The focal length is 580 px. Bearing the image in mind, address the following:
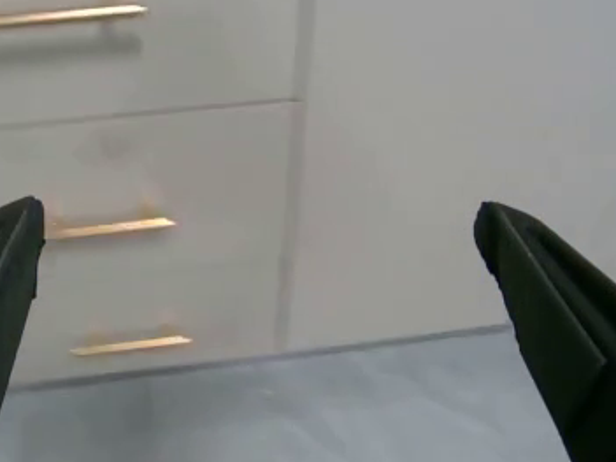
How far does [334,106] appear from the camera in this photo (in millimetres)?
579

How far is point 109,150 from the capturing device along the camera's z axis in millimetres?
542

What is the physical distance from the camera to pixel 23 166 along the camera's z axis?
0.526 m

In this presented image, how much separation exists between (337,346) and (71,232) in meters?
0.488

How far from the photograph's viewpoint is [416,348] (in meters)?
1.023

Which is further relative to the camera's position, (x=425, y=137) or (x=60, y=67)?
(x=425, y=137)

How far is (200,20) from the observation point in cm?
47.6

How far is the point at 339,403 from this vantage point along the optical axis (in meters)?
0.941

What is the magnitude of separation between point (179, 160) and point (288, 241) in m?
0.191

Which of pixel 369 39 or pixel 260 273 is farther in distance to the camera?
pixel 260 273

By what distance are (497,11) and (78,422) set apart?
0.813 m

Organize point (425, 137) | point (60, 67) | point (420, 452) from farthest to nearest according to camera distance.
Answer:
point (420, 452) > point (425, 137) > point (60, 67)

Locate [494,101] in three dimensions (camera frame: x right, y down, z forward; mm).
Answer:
(188, -134, 627)

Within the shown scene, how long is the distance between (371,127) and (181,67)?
21.1 cm

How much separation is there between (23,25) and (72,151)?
0.138 metres

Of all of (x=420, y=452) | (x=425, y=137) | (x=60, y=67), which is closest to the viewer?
(x=60, y=67)

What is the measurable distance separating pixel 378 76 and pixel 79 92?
0.915 ft

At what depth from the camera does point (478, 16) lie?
1.790 ft

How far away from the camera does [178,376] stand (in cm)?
95.0

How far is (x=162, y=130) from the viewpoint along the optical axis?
21.36 inches

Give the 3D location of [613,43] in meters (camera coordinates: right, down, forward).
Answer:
(0.293, -0.183, 0.609)

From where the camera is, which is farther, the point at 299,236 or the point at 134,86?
the point at 299,236

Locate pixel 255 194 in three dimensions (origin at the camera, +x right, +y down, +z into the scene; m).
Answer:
(-0.059, -0.041, 0.637)
